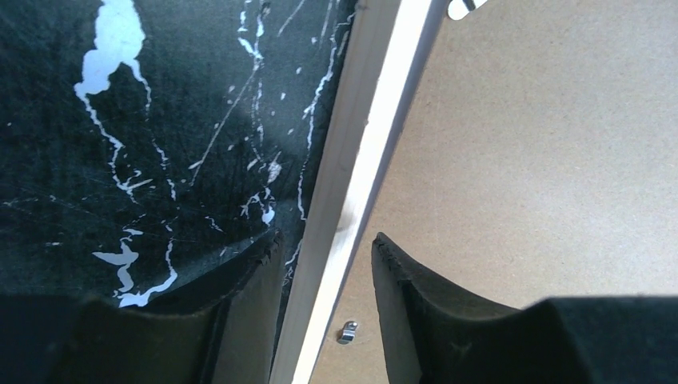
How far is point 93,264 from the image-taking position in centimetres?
11.3

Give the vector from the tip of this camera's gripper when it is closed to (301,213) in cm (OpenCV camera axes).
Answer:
(-1.3, -0.9, 1.3)

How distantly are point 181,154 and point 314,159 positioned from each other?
0.184 ft

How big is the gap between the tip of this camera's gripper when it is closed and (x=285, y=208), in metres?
0.023

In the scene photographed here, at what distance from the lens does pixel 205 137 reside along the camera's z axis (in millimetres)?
115

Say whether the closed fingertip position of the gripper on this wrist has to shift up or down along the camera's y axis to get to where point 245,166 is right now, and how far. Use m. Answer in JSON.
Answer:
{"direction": "up", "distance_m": 0.028}

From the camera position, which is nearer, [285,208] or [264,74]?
[264,74]

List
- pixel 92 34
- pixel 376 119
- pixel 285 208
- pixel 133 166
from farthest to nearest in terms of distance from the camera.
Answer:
pixel 285 208, pixel 376 119, pixel 133 166, pixel 92 34

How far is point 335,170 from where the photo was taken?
14.4 cm

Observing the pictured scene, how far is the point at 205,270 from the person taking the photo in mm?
145

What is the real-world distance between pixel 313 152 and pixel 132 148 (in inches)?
2.70

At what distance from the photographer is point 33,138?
0.087 metres

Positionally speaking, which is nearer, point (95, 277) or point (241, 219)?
point (95, 277)

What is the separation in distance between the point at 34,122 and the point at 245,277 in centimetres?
6.5

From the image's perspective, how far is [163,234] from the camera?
124mm

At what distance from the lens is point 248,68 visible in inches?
4.38

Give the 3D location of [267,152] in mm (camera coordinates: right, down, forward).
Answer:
(-25, -16, 133)

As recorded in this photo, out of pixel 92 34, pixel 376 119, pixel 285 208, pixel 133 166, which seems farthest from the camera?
pixel 285 208

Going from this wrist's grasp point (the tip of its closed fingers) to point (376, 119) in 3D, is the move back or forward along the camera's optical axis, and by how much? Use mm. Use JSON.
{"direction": "back", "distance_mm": 21}

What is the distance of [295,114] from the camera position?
0.132 m

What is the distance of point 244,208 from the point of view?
141 millimetres

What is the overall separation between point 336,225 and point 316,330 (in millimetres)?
70

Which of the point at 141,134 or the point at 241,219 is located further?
the point at 241,219

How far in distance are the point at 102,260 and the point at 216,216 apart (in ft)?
0.130

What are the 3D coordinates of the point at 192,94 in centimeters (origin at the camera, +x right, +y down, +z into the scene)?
(-4.3, -3.1, 10.5)

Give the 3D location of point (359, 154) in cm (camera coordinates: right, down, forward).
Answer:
(1.0, -1.6, 13.4)

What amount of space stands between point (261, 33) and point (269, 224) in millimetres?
79
